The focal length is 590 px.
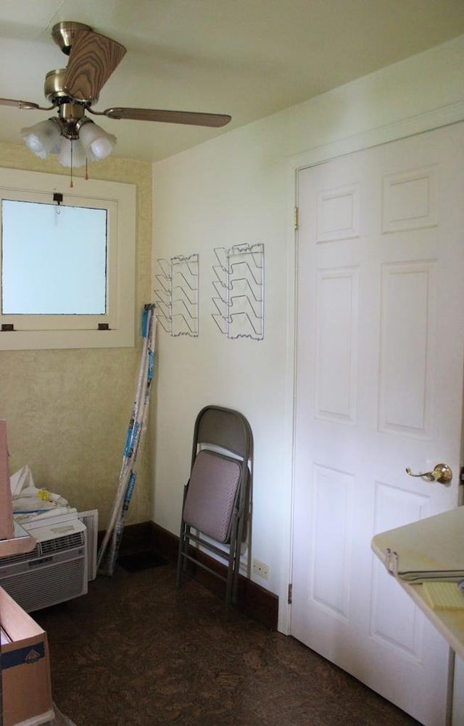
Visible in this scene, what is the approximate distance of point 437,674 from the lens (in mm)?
2176

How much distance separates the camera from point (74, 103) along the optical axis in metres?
2.04

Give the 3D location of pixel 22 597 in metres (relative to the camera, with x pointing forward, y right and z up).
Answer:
(2.91, -1.03, -1.15)

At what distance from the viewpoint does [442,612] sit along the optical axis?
114cm

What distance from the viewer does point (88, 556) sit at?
10.9 feet

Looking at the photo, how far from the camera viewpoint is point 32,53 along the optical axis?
86.4 inches

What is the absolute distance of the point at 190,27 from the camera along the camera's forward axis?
1.96 m

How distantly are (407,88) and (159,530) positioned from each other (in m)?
2.93

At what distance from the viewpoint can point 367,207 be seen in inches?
94.7

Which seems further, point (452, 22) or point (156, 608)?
point (156, 608)

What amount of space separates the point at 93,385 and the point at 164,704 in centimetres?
190

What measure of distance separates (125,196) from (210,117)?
183cm

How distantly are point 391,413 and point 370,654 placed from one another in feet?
3.32

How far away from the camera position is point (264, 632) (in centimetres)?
289

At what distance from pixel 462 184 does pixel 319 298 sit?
2.59 feet

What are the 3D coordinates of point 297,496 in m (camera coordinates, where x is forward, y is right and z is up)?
(2.79, 0.31, -0.63)

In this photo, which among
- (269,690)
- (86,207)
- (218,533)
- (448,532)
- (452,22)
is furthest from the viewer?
(86,207)

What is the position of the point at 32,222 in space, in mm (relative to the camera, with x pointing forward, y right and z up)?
(3447, -1157, 816)

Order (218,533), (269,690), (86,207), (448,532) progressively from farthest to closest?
1. (86,207)
2. (218,533)
3. (269,690)
4. (448,532)

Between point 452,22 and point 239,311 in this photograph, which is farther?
point 239,311

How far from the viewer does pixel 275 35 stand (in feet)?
6.60

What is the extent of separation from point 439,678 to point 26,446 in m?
2.46

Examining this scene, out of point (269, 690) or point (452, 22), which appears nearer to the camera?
point (452, 22)
